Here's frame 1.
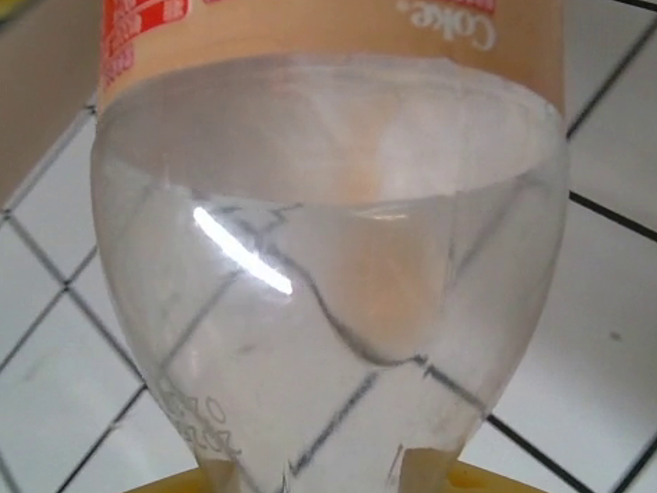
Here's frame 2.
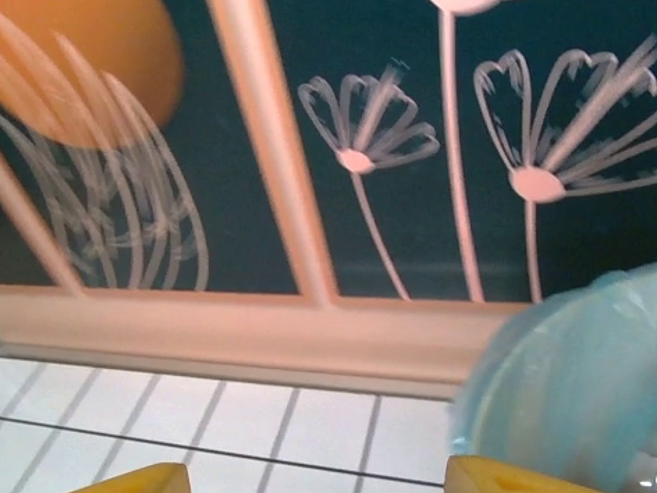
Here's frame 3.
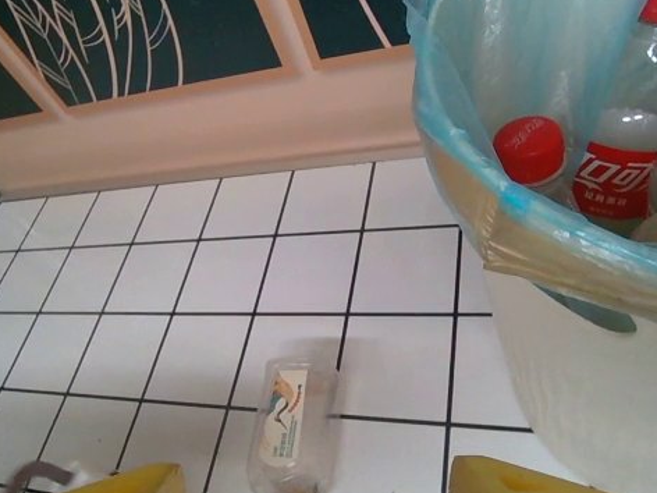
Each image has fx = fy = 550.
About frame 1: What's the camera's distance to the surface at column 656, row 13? The estimated depth of the surface at column 656, row 13 from the camera is 27.1 cm.
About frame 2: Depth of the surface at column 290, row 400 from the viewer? Along the camera's viewing axis, the surface at column 290, row 400 is 63.5 cm out.
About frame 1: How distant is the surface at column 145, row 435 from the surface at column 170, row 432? The distance separating the surface at column 170, row 432 and the surface at column 145, row 435 is roughly 1.6 cm.
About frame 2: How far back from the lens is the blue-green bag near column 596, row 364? The depth of the blue-green bag near column 596, row 364 is 27.9 cm.
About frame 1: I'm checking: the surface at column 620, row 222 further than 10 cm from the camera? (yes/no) Yes
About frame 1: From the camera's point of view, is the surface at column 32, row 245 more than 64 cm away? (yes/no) No
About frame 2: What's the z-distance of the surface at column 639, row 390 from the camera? Looking through the camera, the surface at column 639, row 390 is about 29.1 cm away.
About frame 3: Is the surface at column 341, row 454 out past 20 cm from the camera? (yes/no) Yes
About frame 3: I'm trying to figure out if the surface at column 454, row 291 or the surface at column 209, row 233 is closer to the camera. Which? Of the surface at column 454, row 291 and the surface at column 209, row 233, the shallower in depth is the surface at column 454, row 291.
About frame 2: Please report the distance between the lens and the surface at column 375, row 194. The range from the camera to the surface at column 375, row 194 is 49.9 cm.
